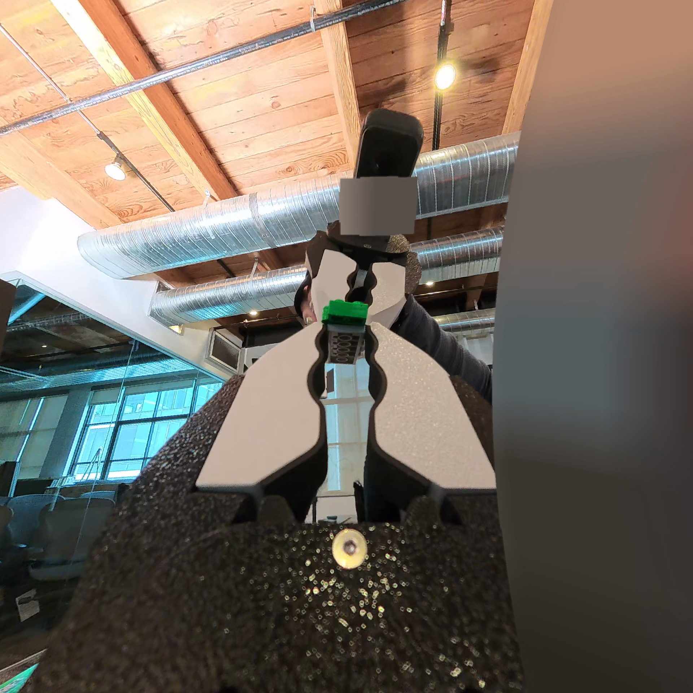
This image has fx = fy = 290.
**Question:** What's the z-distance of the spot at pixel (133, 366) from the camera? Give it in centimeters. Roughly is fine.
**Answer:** About 432 centimeters from the camera.

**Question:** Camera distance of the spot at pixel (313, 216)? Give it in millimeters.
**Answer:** The spot at pixel (313, 216) sits about 2253 millimeters away.

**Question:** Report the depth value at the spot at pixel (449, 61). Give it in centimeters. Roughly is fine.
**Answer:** 193 centimeters.

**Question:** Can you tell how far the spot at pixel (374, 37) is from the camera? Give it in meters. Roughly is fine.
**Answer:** About 1.80 meters.

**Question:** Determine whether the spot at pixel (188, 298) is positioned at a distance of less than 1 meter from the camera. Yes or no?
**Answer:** no

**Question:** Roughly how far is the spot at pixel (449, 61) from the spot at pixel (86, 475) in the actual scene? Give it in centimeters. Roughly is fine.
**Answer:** About 654 centimeters.

